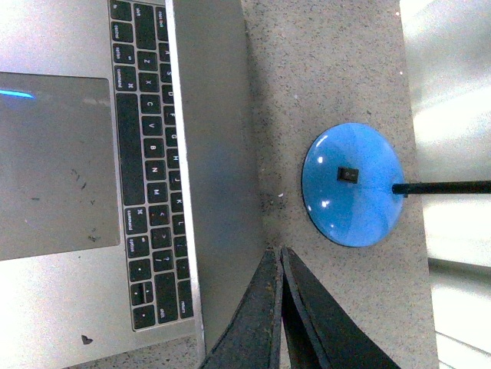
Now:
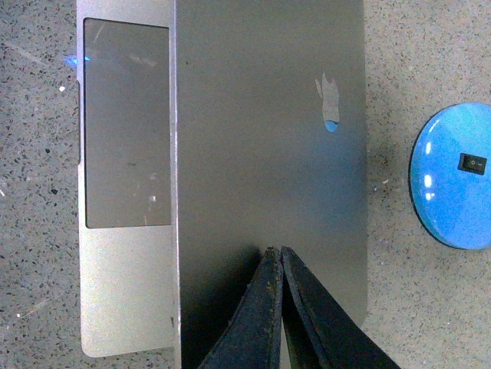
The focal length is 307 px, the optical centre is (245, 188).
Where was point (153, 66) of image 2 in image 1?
[52, 110]
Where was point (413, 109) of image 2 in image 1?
[300, 131]
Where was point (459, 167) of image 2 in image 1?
[337, 179]
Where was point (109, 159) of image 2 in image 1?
[12, 196]
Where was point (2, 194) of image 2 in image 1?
out of view
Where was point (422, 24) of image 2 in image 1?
[302, 59]
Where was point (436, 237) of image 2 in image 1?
[331, 239]
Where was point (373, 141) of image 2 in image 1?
[266, 160]
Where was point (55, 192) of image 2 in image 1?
out of view
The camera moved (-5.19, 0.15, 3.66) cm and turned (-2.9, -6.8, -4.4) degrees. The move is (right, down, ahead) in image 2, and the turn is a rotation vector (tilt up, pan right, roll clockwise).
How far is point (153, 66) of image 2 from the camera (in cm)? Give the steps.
Match in image 1: (52, 110)
Lens distortion: small
Without the rotation = (52, 110) rotated by (2.9, 6.8, 4.4) degrees = (104, 86)
Parallax in x = 104 - 153 = -49 px
Pixels from centre = 104 - 245 = -141 px
Depth = (focal length × move right - pixels from centre × move ahead) / parallax = (307 × (-5.19) - (-141) × 3.66) / (-49) = (-1593.33 - (-516.06)) / (-49) = -1077.27 / (-49) = 22.0 cm
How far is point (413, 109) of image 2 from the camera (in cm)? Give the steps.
Match in image 1: (300, 131)
Lens distortion: small
Without the rotation = (300, 131) rotated by (2.9, 6.8, 4.4) degrees = (344, 119)
Parallax in x = 344 - 413 = -69 px
Pixels from centre = 344 - 245 = 99 px
Depth = (focal length × move right - pixels from centre × move ahead) / parallax = (307 × (-5.19) - 99 × 3.66) / (-69) = (-1593.33 - 362.34) / (-69) = -1955.67 / (-69) = 28.3 cm
